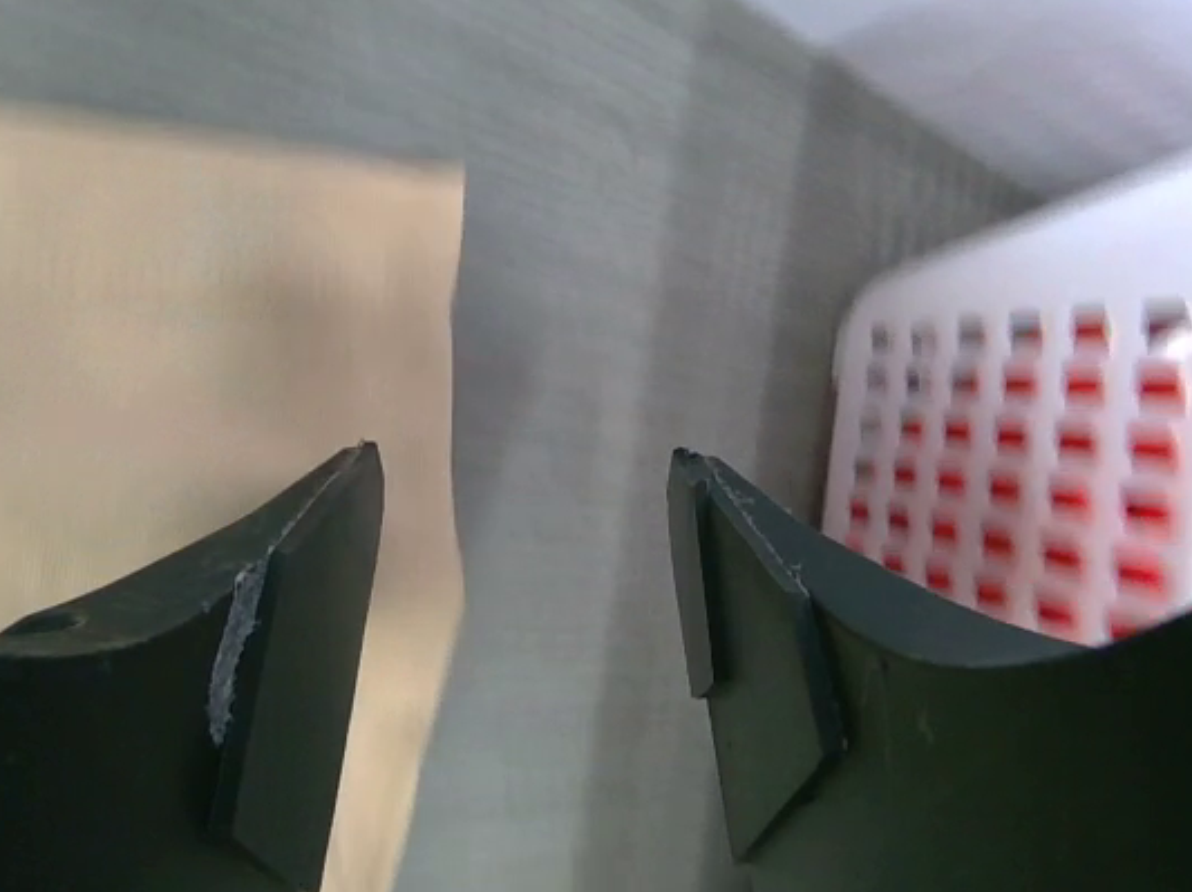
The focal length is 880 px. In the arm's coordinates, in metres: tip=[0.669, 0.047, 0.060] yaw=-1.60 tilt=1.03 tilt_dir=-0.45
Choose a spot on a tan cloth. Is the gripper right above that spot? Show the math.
Tan cloth: at (106, 329)
Going straight down, the gripper lands at: (450, 466)
Error right in the picture: about -0.063 m
Error up in the picture: about 0.024 m
Picture right, in the arm's axes = (cos(yaw), sin(yaw)) = (cos(-1.60), sin(-1.60)) = (-0.029, -1.000)
Picture up, in the arm's axes = (-sin(yaw), cos(yaw)) = (1.000, -0.029)
Move = error right * picture right + error up * picture up = -0.063 * (-0.029, -1.000) + 0.024 * (1.000, -0.029) = (0.026, 0.062) m
Target = tip + move = (0.669, 0.047) + (0.026, 0.062) = (0.695, 0.109) m
Length of the move = sqrt(0.026^2 + 0.062^2) = 0.067 m
Lined up (within 0.02 m)? 0.067 >= 0.02, so no
